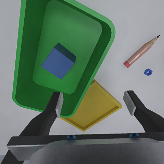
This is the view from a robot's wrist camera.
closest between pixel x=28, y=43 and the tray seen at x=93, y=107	Pixel x=28, y=43
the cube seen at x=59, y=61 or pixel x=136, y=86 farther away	Pixel x=136, y=86
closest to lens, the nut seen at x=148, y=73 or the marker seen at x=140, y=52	The marker
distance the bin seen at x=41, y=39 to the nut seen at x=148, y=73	276 millimetres
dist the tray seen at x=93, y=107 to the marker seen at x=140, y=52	203 millimetres
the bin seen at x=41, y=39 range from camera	227 millimetres
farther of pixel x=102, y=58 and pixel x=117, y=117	Pixel x=117, y=117
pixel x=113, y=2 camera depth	194 millimetres
